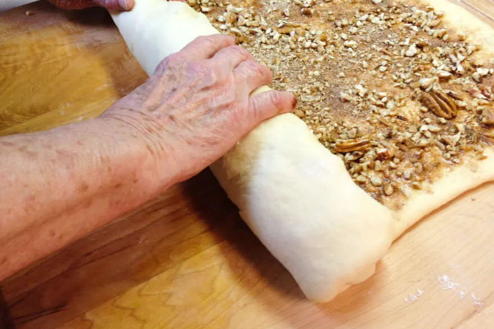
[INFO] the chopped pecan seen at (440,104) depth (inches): 20
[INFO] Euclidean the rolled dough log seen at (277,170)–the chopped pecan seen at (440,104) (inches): 7
